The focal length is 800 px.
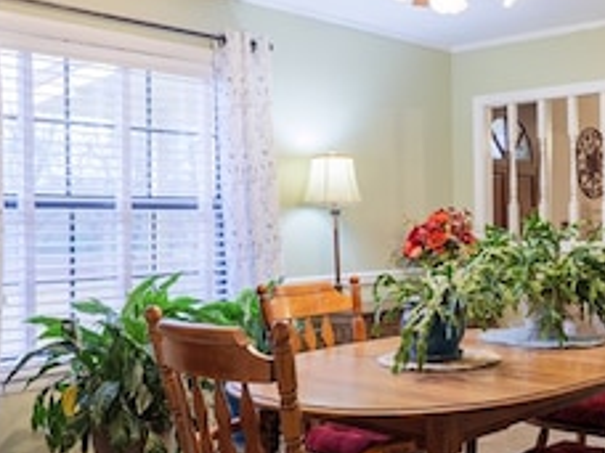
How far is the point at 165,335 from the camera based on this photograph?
191cm

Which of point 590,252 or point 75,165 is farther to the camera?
point 75,165

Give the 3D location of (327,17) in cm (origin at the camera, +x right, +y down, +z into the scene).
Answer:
(16, -116, 441)

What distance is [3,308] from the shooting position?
3.34 metres

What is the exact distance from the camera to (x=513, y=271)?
241 cm

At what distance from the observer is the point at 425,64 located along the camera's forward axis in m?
4.96

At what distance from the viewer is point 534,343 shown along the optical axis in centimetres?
267

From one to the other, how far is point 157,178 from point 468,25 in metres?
1.98

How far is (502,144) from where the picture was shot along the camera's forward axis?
4897 millimetres

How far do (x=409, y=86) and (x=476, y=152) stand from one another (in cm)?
60

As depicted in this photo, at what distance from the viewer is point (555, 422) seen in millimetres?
2836

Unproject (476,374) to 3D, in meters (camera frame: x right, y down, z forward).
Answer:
(0.51, 0.43, 2.24)

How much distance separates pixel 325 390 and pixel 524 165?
124 inches

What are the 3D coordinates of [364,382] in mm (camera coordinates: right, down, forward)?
(184, 432, 2212)

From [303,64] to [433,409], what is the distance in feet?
9.32

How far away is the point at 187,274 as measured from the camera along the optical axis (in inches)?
152

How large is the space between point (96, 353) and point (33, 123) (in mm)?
1038

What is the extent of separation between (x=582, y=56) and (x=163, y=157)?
7.93ft

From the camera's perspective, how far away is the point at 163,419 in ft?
9.61
